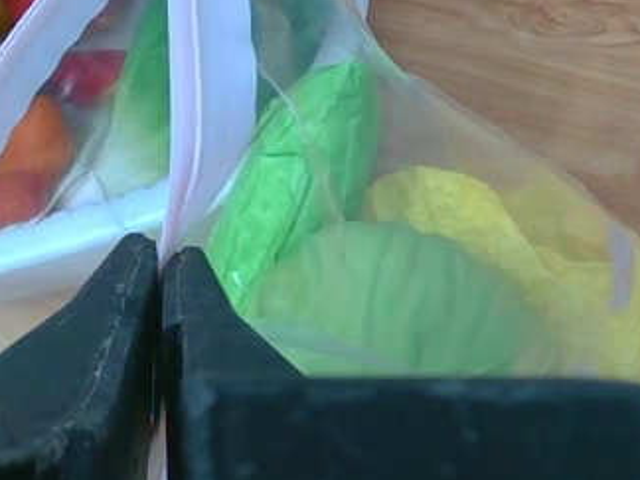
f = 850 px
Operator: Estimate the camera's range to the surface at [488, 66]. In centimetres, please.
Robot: approx. 45.2 centimetres
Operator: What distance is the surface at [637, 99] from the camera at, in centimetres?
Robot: approx. 42.6 centimetres
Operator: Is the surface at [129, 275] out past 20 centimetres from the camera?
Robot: no
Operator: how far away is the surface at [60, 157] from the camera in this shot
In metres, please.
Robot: approx. 0.431 metres
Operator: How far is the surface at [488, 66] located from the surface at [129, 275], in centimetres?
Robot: approx. 36.0 centimetres
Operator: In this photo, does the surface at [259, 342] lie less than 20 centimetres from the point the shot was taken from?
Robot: yes
